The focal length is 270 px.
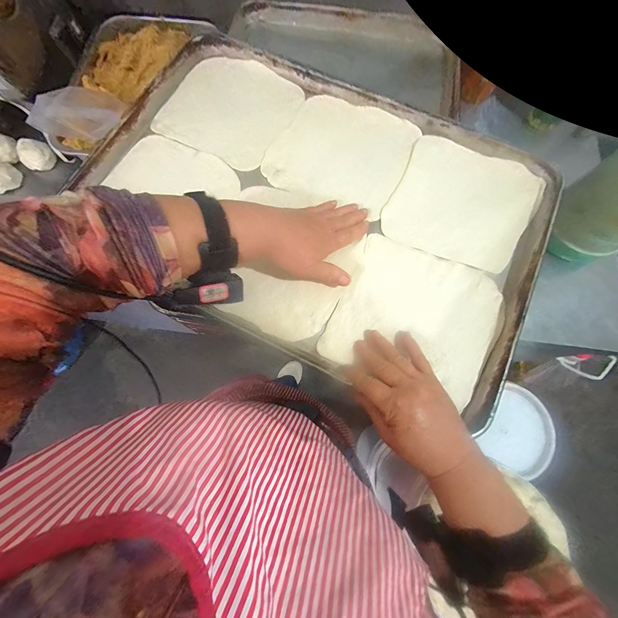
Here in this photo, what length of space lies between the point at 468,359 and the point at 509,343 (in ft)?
0.157

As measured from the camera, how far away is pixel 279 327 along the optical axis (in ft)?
1.114

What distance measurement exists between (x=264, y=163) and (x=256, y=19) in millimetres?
355

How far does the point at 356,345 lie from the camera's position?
1.097 ft

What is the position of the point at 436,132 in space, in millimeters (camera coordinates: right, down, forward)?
(190, -265, 408)

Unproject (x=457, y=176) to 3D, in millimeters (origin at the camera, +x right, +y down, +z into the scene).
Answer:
(214, -192, 393)

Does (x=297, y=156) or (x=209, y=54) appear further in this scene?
(x=209, y=54)

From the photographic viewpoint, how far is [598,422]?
1.233m

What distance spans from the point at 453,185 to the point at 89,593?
19.89 inches

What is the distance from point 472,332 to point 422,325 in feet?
0.196

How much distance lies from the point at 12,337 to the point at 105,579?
141 millimetres

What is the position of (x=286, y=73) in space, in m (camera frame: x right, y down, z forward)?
(-0.037, -0.379, 0.438)

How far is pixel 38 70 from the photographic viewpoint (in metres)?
0.486

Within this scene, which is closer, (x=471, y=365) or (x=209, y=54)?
(x=471, y=365)

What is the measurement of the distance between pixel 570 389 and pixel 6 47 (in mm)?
2108

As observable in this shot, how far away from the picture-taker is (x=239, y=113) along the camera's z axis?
42.8cm

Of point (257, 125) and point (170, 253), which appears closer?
point (170, 253)

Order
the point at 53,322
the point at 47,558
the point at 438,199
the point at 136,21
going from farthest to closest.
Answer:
the point at 136,21 > the point at 438,199 > the point at 53,322 > the point at 47,558

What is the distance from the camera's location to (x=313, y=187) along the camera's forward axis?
1.288 feet

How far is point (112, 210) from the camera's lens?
0.198m

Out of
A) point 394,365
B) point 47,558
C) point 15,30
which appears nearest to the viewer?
point 47,558

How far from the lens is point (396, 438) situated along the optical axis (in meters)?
0.261

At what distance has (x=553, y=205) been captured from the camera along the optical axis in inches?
14.38
